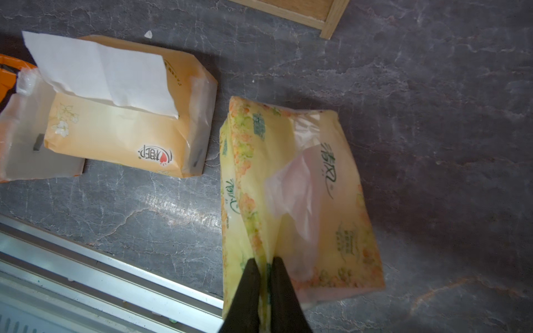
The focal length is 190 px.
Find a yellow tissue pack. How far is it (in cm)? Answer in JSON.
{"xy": [265, 217], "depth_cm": 8.9}
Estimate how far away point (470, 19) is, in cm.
19.5
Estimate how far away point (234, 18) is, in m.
0.20
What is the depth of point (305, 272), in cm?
9.2
